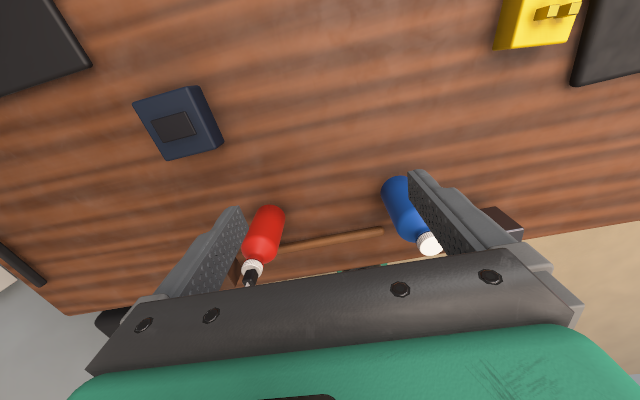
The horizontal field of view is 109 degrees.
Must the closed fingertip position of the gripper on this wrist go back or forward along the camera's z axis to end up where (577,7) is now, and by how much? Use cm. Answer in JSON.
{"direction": "forward", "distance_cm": 6.8}

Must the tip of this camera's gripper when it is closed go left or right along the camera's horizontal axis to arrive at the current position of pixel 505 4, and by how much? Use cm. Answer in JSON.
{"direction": "right", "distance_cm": 20.4}

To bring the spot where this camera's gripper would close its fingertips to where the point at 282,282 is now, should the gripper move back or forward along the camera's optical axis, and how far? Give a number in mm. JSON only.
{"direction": "back", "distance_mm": 86}

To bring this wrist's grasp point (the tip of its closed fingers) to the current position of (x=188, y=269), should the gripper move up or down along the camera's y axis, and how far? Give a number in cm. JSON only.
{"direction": "down", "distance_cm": 3.0}

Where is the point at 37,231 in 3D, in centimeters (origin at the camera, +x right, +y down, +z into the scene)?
(-52.8, 5.9, 42.7)

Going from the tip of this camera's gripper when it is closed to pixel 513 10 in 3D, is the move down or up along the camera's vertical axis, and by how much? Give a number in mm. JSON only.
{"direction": "up", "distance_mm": 203}

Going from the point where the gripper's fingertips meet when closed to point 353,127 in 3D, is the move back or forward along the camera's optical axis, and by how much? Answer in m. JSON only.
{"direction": "forward", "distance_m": 0.176}

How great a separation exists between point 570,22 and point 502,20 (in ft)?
0.20

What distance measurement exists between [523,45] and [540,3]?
36 millimetres

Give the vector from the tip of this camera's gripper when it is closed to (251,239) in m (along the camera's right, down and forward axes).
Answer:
(-0.096, 0.053, 0.161)

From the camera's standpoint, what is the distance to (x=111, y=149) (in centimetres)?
34.8

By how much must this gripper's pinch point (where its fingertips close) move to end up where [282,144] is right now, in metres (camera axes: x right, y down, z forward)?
(-0.058, -0.084, 0.189)

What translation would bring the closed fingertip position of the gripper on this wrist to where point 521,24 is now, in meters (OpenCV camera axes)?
(0.211, -0.186, 0.088)

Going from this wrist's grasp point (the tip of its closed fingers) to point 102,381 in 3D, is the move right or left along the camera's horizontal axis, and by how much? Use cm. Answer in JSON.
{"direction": "left", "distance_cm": 5.1}

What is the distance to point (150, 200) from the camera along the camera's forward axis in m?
0.39

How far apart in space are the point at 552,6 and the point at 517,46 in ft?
0.12

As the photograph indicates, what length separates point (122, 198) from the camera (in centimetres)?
39.0

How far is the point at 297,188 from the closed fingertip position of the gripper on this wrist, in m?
0.23

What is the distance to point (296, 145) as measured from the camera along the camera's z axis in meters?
0.34

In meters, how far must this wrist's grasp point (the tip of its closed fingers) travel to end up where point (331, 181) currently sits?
0.22
